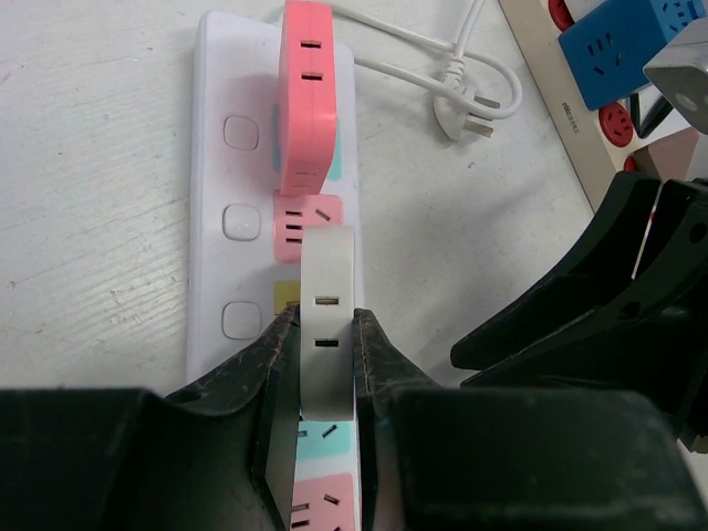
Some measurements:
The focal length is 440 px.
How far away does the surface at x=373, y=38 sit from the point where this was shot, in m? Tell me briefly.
Close to 0.276 meters.
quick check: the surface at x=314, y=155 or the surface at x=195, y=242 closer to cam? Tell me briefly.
Pretty sure it's the surface at x=314, y=155.
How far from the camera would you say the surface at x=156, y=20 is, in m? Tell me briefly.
The depth is 0.217 meters.
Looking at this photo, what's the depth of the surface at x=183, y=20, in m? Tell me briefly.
I'd estimate 0.223 meters.
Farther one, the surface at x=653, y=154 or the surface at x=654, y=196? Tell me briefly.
The surface at x=653, y=154, by depth.
